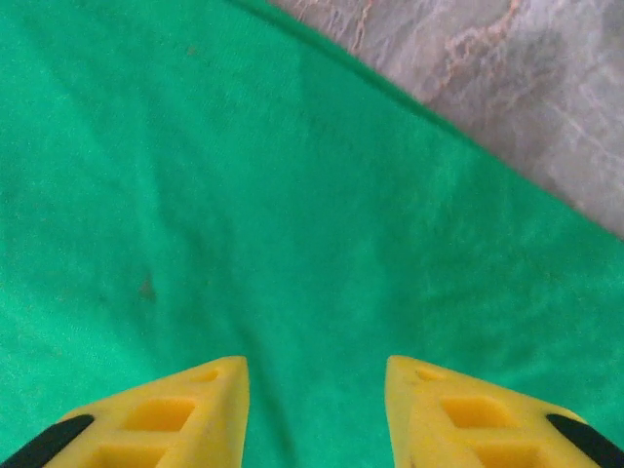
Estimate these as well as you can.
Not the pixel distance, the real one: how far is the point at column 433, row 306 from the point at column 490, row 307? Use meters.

0.013 meters

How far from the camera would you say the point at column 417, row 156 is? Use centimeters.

8.5 centimeters

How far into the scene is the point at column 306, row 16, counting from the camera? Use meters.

0.086 meters

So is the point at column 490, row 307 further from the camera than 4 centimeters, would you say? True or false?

true

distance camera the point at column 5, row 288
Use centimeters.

15.7 centimeters

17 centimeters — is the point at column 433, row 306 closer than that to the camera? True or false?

true

